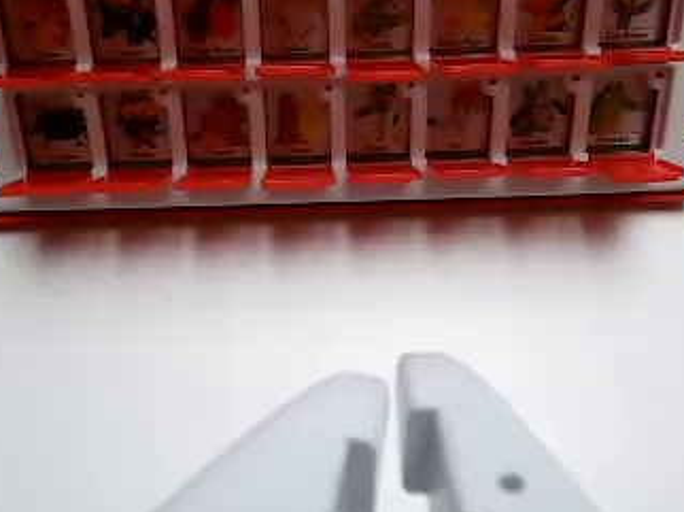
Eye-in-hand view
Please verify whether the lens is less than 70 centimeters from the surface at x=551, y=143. Yep.
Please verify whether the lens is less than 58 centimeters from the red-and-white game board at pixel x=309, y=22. Yep.
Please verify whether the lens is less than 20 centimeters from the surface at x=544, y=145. Nope.
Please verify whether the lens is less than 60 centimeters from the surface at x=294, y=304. Yep.
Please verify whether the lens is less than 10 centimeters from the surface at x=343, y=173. Nope.
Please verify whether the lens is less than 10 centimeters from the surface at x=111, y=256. Nope.
